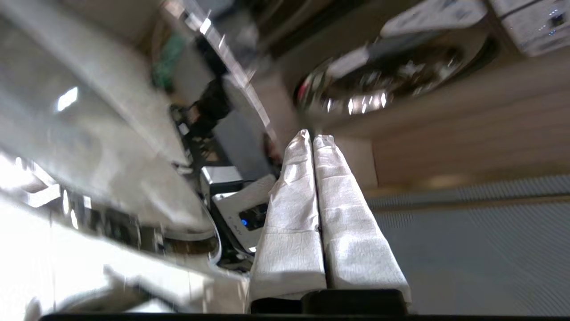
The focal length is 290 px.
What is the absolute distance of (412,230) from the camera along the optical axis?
104.0 centimetres

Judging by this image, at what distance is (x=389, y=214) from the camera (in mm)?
1130
